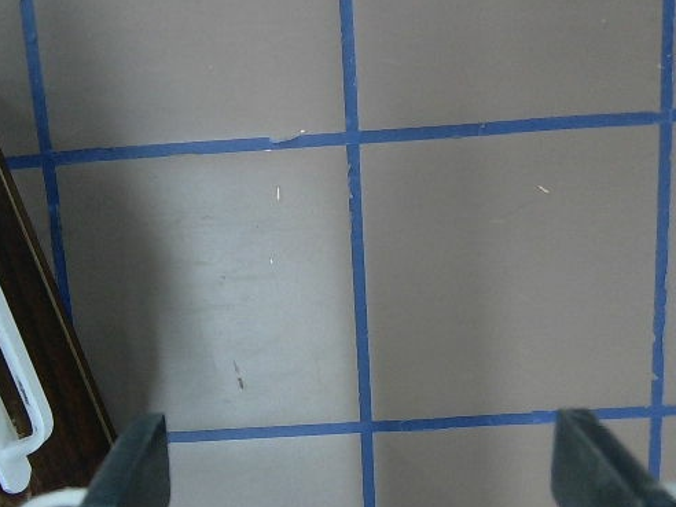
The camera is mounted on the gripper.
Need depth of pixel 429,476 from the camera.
21.2 inches
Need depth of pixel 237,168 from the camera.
19.6 inches
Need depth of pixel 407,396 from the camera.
20.8 inches
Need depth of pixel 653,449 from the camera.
21.2 inches
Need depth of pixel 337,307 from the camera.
20.3 inches
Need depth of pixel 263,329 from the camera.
20.4 inches
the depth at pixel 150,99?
19.3 inches
